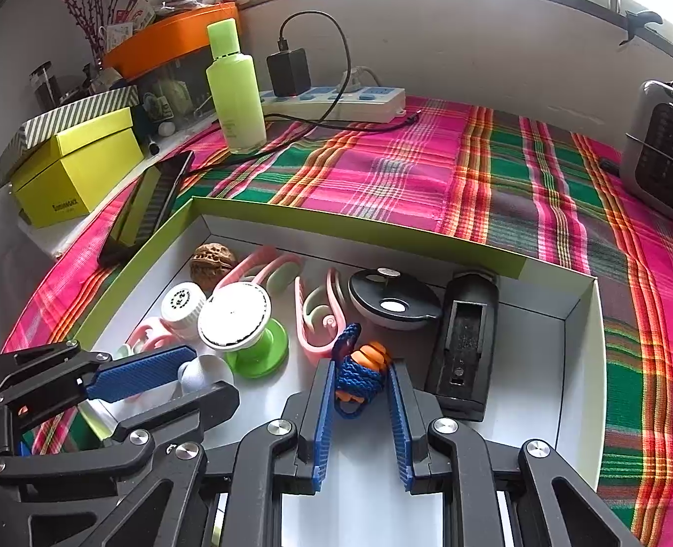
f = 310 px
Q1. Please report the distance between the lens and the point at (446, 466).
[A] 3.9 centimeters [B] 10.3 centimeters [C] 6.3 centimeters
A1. [C] 6.3 centimeters

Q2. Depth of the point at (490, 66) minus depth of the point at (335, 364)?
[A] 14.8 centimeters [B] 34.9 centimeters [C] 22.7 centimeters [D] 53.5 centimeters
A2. [C] 22.7 centimeters

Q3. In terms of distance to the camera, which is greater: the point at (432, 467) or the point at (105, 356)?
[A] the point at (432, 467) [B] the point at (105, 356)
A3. [B] the point at (105, 356)

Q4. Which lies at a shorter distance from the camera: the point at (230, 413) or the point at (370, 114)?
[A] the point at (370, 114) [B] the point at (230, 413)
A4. [B] the point at (230, 413)

